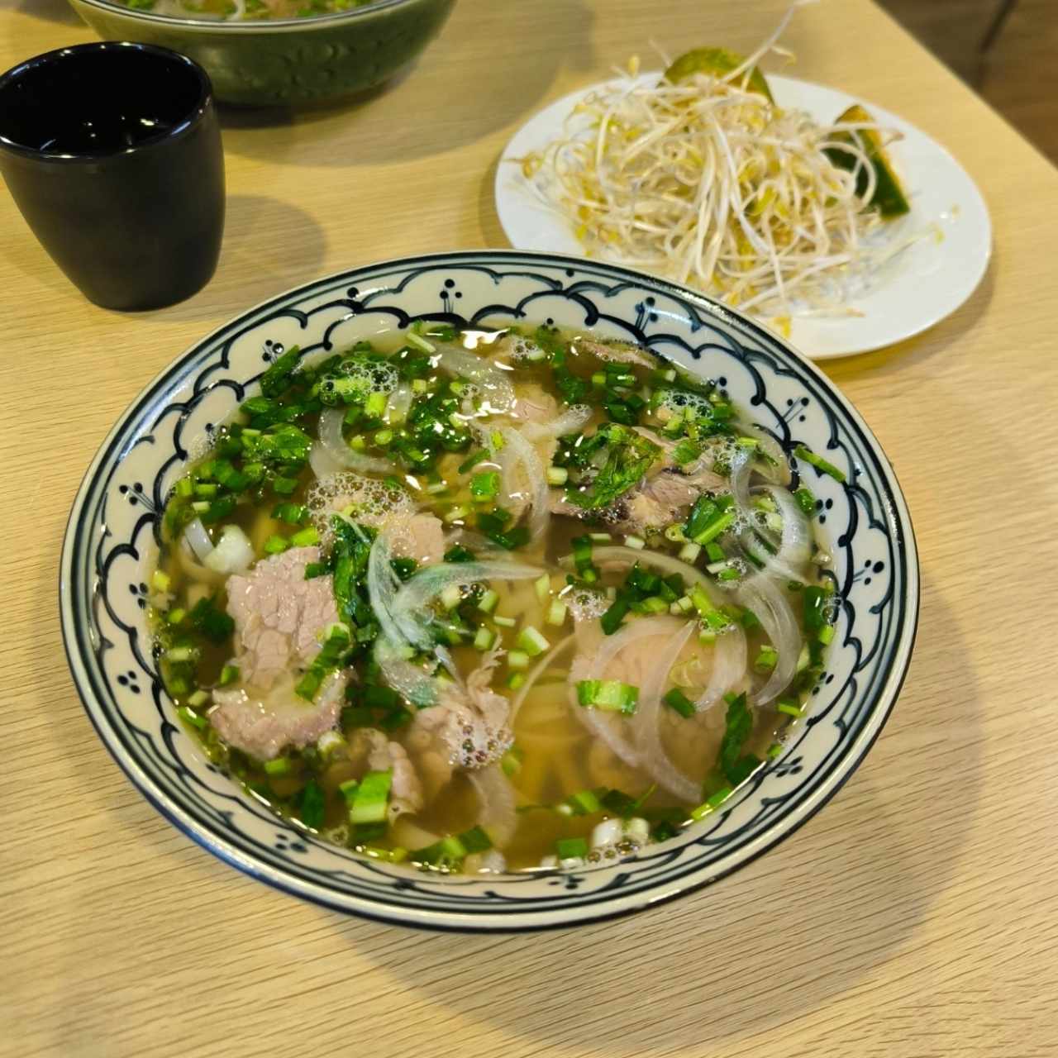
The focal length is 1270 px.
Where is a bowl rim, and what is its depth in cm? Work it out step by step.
Position in the image: (540, 915)
Edge pixels: (64, 649), (914, 630)
Size in pixels = sqrt((914 - 64)**2 + (649 - 630)**2) = 850 px
Physical size ~ 18.9 cm
Distance = focal length * physical size / size in pixels = 1270 * 18.9 / 850 = 28.2 cm
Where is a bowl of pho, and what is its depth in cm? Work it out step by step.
Position in the image: (492, 593)
Edge pixels: (60, 593), (917, 588)
Size in pixels = sqrt((917 - 60)**2 + (593 - 588)**2) = 857 px
Physical size ~ 23.1 cm
Distance = focal length * physical size / size in pixels = 1270 * 23.1 / 857 = 34.2 cm
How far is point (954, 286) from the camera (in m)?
0.45
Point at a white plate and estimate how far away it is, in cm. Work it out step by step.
Position in the image: (888, 294)
Edge pixels: (499, 172), (990, 252)
Size in pixels = sqrt((990 - 499)**2 + (252 - 172)**2) = 497 px
Physical size ~ 18.3 cm
Distance = focal length * physical size / size in pixels = 1270 * 18.3 / 497 = 46.8 cm
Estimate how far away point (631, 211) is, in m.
0.48
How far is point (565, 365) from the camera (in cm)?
40.4
